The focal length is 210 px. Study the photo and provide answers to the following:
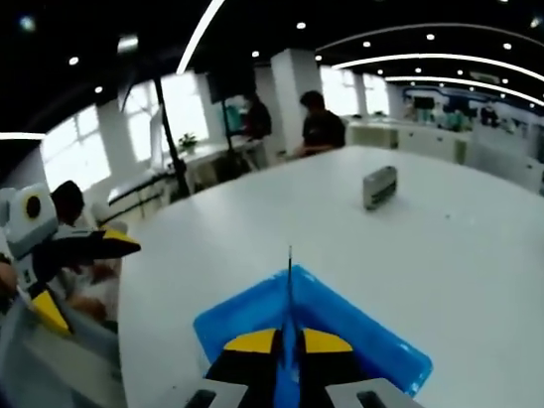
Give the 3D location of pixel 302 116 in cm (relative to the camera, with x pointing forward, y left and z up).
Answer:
(349.8, -51.2, 156.8)

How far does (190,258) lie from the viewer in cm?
35.7

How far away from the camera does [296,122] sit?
3672mm

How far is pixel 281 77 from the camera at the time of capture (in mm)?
3478

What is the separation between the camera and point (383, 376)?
0.115 metres

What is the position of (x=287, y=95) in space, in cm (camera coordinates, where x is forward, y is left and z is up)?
(355.6, -25.2, 203.2)

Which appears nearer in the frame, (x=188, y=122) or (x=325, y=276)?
(x=325, y=276)

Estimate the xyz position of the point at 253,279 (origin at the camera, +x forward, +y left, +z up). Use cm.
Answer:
(28.1, 2.7, -10.5)

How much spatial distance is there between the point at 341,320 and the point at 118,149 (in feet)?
13.597

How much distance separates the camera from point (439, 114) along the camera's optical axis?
3485mm

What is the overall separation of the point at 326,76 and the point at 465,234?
525.4 centimetres

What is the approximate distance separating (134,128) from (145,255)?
375.2 centimetres

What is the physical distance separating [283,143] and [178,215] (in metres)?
4.136

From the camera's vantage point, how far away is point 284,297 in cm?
21.0

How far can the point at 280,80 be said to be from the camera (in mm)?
3531

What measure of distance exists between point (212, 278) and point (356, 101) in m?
6.028

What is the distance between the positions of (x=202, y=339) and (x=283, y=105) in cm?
415.8

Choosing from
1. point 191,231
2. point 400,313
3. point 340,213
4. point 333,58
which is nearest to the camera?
point 400,313

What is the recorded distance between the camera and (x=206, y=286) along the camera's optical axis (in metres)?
0.282

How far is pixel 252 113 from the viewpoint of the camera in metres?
2.264

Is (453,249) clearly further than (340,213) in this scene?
No

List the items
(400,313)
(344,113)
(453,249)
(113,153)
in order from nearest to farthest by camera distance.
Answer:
(400,313), (453,249), (113,153), (344,113)

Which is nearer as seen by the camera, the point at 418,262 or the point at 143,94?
the point at 418,262
